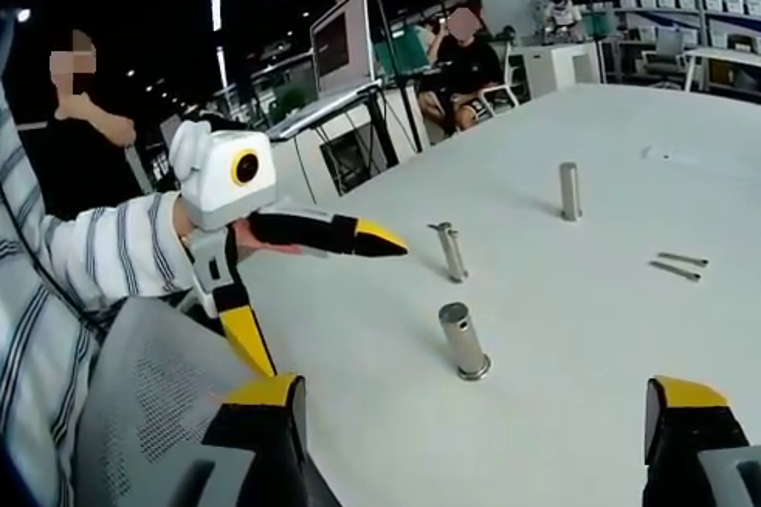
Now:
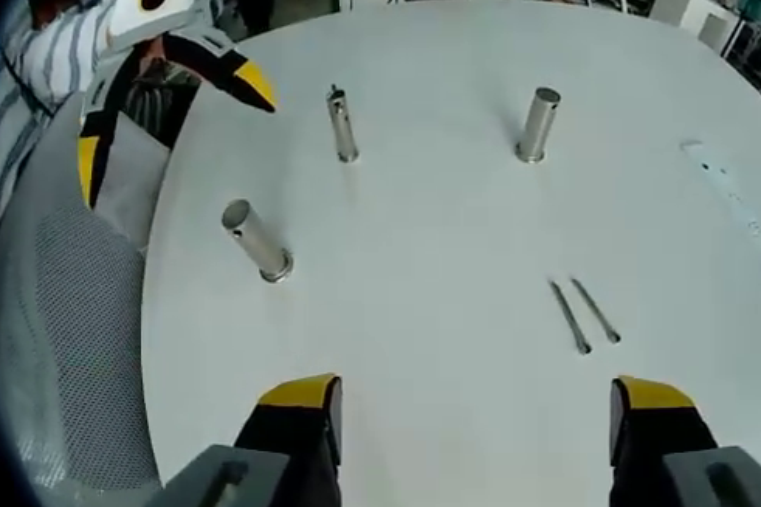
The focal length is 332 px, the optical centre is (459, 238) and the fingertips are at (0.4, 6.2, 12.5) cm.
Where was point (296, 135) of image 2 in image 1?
[399, 283]
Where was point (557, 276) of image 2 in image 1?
[651, 258]
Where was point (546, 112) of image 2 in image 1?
[572, 177]
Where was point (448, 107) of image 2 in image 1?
[496, 217]
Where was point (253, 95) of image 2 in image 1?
[384, 245]
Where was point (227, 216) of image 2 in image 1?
[451, 311]
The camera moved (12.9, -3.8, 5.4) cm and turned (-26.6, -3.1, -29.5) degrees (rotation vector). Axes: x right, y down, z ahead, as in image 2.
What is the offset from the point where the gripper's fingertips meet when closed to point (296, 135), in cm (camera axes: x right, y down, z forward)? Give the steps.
Same point in image 1: (399, 283)
Lens distortion: too large to triangulate
Depth ~ 27.0 cm
Right of the camera ~ -15.1 cm
Down from the camera ~ -9.5 cm
From the fingertips = (right, down, depth) - fingertips = (-15.1, -9.5, 27.0) - (0.4, 6.2, 12.5) = (-15.5, -15.7, 14.5) cm
Would closing now pinch that exact spot? no
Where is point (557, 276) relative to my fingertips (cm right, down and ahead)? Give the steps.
Same point in image 1: (651, 258)
Lens distortion: too large to triangulate
Depth ~ 21.6 cm
Right of the camera ~ 6.6 cm
Down from the camera ~ 2.6 cm
From the fingertips = (right, down, depth) - fingertips = (6.6, 2.6, 21.6) - (0.4, 6.2, 12.5) = (6.2, -3.6, 9.1) cm
Would closing now pinch that exact spot? no
